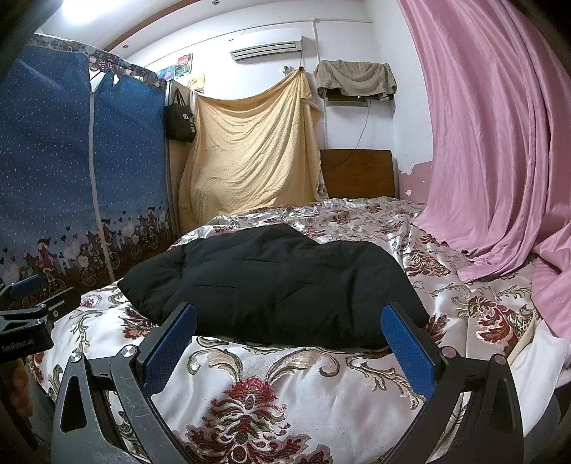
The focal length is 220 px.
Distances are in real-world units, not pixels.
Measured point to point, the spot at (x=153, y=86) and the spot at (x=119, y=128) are 530 mm apart.
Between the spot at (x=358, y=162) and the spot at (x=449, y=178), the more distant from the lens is the spot at (x=358, y=162).
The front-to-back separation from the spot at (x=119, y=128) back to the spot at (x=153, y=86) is 228 mm.
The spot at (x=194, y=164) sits 1607 mm from the camera.
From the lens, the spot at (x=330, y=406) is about 138 mm away.
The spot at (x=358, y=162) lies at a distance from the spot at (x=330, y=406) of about 2136 mm.
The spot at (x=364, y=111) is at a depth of 1859 mm.
